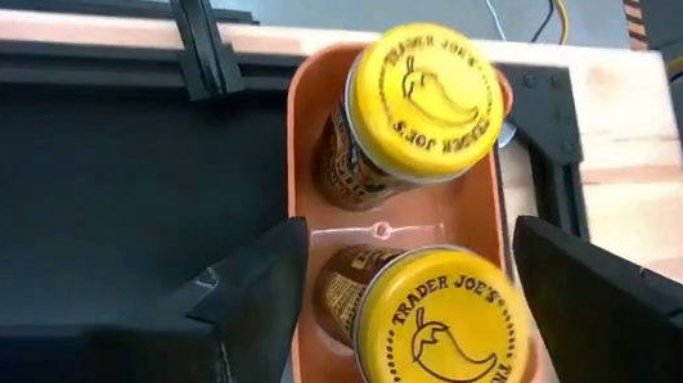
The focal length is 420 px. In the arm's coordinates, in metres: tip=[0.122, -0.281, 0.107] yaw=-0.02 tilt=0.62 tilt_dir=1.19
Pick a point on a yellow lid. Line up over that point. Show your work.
Yellow lid: pixel (441, 338)
Spot straight below the gripper: (379, 243)
Gap right in the picture ≈ 0.010 m
Gap up in the picture ≈ -0.027 m
Picture right, in the arm's axes = (cos(yaw), sin(yaw)) = (cos(-0.02), sin(-0.02)) = (1.000, -0.020)
Picture up, in the arm's axes = (-sin(yaw), cos(yaw)) = (0.020, 1.000)
Move = gap right × picture right + gap up × picture up = 0.010 × (1.000, -0.020) + (-0.027) × (0.020, 1.000) = (0.009, -0.027) m
Goal = tip + move = (0.122, -0.281) + (0.009, -0.027) = (0.131, -0.308) m
Length of the move = √(0.009² + (-0.027)²) = 0.028 m
Already lined up (within 0.02 m)? 0.028 ≥ 0.02, so no
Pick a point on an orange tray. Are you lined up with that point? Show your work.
Orange tray: pixel (441, 213)
Spot straight below the gripper: (379, 243)
Gap right in the picture ≈ 0.052 m
Gap up in the picture ≈ 0.019 m
Picture right, in the arm's axes = (cos(yaw), sin(yaw)) = (cos(-0.02), sin(-0.02)) = (1.000, -0.020)
Picture up, in the arm's axes = (-sin(yaw), cos(yaw)) = (0.020, 1.000)
Move = gap right × picture right + gap up × picture up = 0.052 × (1.000, -0.020) + 0.019 × (0.020, 1.000) = (0.052, 0.018) m
Goal = tip + move = (0.122, -0.281) + (0.052, 0.018) = (0.174, -0.263) m
Length of the move = √(0.052² + 0.018²) = 0.055 m
Lined up (within 0.02 m)? 0.055 ≥ 0.02, so no
